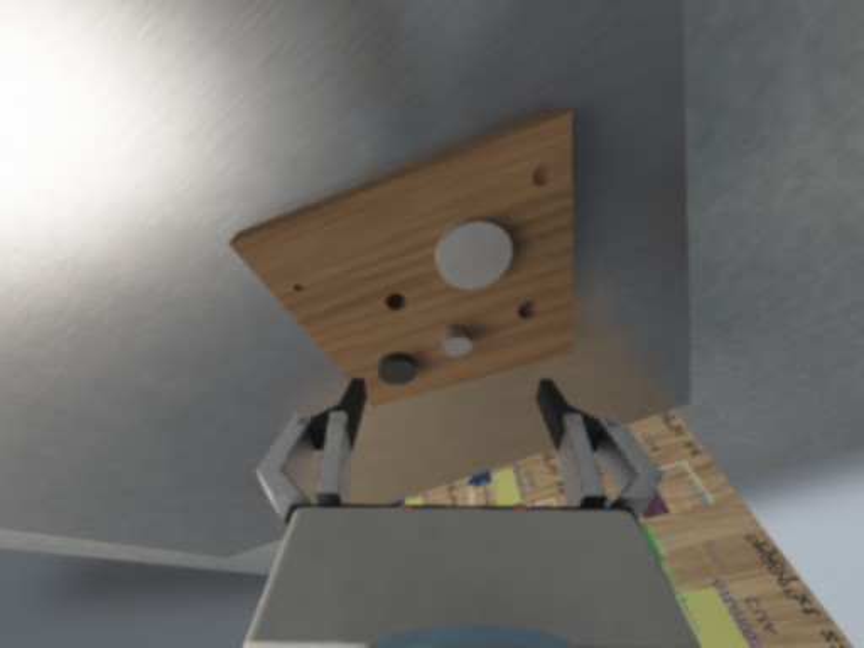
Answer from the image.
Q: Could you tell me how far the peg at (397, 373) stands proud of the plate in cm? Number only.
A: 1.0
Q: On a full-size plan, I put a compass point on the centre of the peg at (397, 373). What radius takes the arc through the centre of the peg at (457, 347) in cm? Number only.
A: 5.9
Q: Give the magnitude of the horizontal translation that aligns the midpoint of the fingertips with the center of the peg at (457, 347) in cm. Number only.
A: 5.3
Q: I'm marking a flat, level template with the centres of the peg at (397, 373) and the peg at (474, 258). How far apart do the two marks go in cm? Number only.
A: 12.1
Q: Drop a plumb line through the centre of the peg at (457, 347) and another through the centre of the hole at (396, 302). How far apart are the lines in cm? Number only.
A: 5.7
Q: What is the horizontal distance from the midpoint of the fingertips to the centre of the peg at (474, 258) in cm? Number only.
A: 3.5
